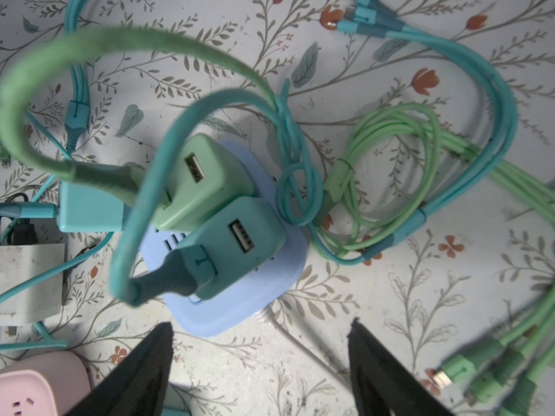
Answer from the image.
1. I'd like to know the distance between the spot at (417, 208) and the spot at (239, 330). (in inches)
5.5 in
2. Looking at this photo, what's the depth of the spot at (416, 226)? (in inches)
5.7 in
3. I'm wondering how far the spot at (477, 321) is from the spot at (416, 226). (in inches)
2.4 in
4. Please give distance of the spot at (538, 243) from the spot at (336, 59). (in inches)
6.1 in
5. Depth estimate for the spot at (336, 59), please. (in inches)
6.4 in
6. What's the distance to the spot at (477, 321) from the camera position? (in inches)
5.7 in
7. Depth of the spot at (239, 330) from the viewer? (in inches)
6.6 in
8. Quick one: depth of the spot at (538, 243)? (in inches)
5.6 in
